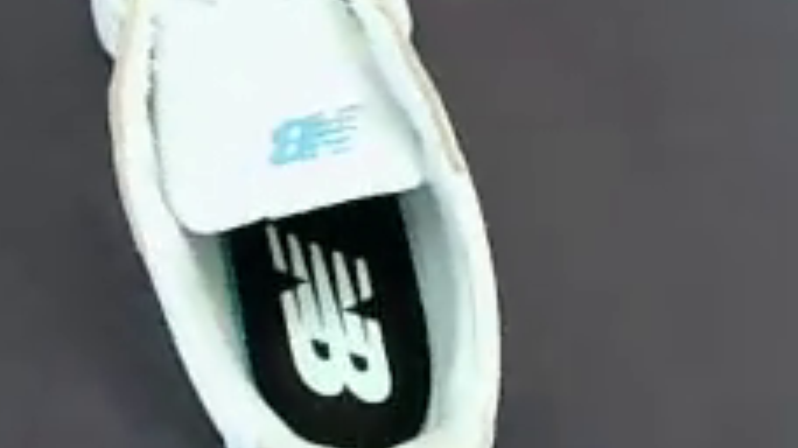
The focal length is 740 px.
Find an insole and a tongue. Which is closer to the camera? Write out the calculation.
Insole: at (323, 278), depth ~ 23.1 cm
Tongue: at (278, 120), depth ~ 17.9 cm
Comparison: 17.9 < 23.1
Closer to the camera: tongue
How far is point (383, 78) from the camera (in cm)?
17.9
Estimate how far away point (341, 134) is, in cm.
17.7
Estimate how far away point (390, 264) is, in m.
0.23
